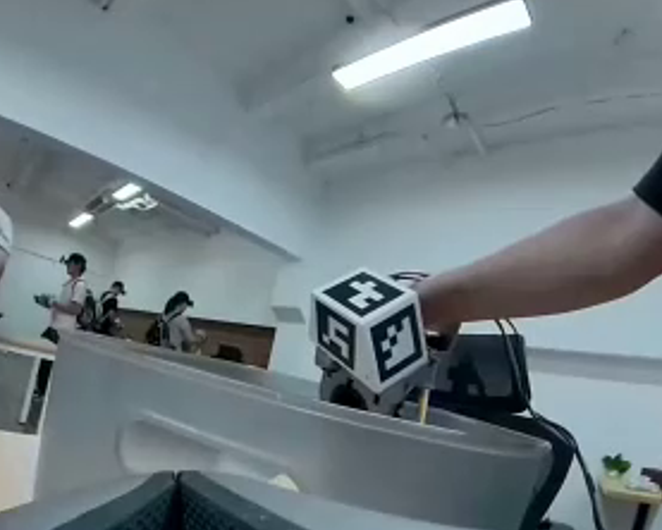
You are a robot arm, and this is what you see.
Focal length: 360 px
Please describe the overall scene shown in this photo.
The photo shows an indoor room with white walls and bright ceiling lights, with a large translucent grey bin in the foreground. An arm reaches in from the right towards a device topped by a cube bearing black and white marker patterns. Several people wearing caps stand in the background on the left, and a small green plant is visible at the lower right.

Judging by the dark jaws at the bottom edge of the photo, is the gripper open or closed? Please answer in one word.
Closed

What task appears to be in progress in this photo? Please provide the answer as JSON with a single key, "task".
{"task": "operating a hand-held device with a marker cube at a large grey bin"}

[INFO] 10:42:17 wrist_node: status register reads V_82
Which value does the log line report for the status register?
The log line reports a status register value of V_82.

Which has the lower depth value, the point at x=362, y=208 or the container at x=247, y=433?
the container at x=247, y=433

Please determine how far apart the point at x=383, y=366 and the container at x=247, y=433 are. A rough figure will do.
The distance is about 0.2 m.

